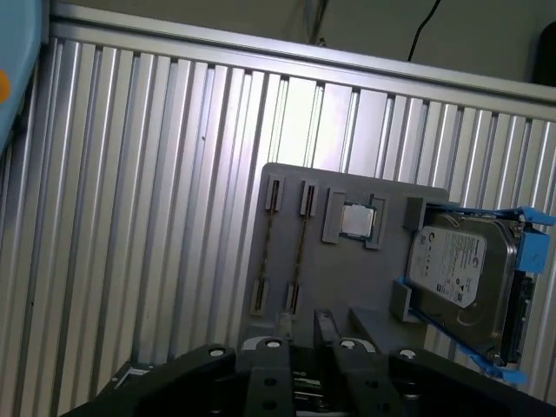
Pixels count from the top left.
Edge to edge, the processor chip at (359, 221) spans 0.032 metres.
The depth of the grey fixture at (357, 274) is 0.373 metres.
Seen from the camera, of the processor chip at (359, 221) and the hard drive at (461, 269) the further one is the processor chip.
